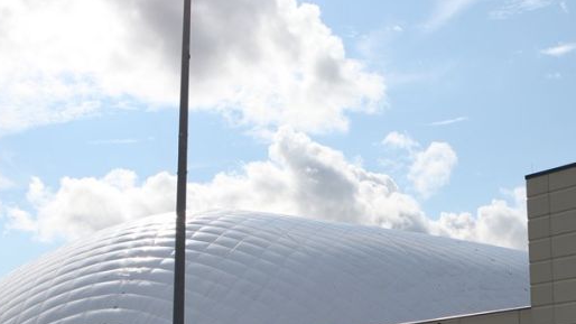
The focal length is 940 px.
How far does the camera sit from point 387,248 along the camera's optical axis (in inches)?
2620

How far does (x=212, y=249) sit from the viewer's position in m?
62.2

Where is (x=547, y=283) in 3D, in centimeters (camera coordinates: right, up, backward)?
(796, -371, -2798)

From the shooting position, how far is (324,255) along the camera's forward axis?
206 feet

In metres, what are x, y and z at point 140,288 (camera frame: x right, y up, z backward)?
(-9.07, -7.96, -60.03)

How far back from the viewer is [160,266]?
6187 centimetres

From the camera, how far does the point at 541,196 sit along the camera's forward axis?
94.9ft

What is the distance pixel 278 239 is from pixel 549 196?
37148 millimetres

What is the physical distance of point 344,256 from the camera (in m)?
63.2

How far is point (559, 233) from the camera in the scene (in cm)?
2802

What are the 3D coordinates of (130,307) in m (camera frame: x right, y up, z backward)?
(-9.49, -8.94, -58.71)

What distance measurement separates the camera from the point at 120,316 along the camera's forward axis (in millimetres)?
58084

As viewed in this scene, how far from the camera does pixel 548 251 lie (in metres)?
28.3
